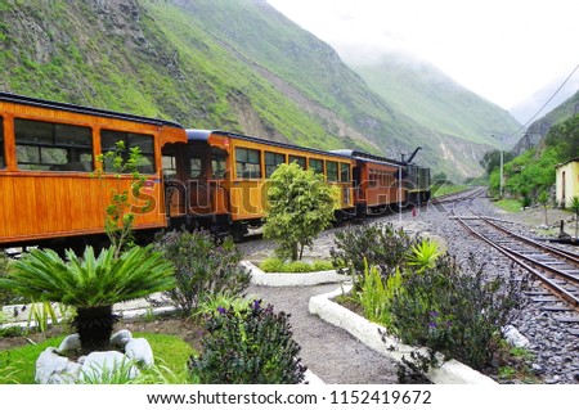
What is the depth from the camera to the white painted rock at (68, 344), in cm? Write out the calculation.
Edges: (55, 349), (80, 342)
True size across the line of sight ≈ 23.3 cm
Size in pixels = √((80 - 55)² + (349 - 342)²) = 26 px
Focal length ≈ 490 px
Distance from the camera = focal length × true size / size in pixels = 490 × 23.3 / 26 = 439.1 cm
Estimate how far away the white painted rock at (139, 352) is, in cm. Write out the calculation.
Edges: (124, 351), (153, 351)
True size across the line of sight ≈ 24.6 cm
Size in pixels = 153 - 124 = 29 px
Distance from the camera = focal length × true size / size in pixels = 490 × 24.6 / 29 = 415.7 cm
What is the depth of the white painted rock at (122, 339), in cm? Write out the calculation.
Edges: (110, 338), (132, 338)
True size across the line of sight ≈ 20.4 cm
Size in pixels = 132 - 110 = 22 px
Distance from the camera = focal length × true size / size in pixels = 490 × 20.4 / 22 = 454.4 cm
